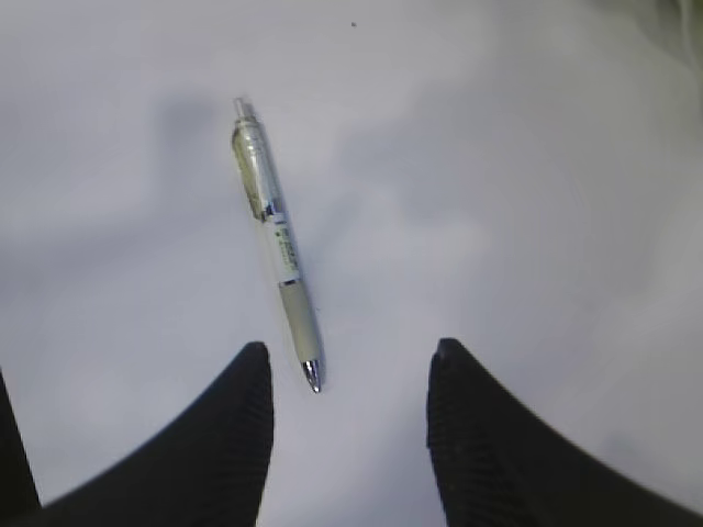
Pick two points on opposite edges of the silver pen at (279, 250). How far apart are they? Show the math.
True size ≈ 15.3 cm
Edge pixels: (236, 98), (319, 389)
Apparent size = √((319 - 236)² + (389 - 98)²) = 303 px
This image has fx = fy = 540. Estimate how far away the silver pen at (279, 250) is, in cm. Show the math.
Depth = focal length × true size / apparent size = 540 × 15.3 / 303 = 27.3 cm
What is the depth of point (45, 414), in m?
0.28
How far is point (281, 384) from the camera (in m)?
0.27
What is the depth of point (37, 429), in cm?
27.6
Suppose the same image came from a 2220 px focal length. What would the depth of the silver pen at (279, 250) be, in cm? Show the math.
Depth = focal length × true size / apparent size = 2220 × 15.3 / 303 = 112.1 cm
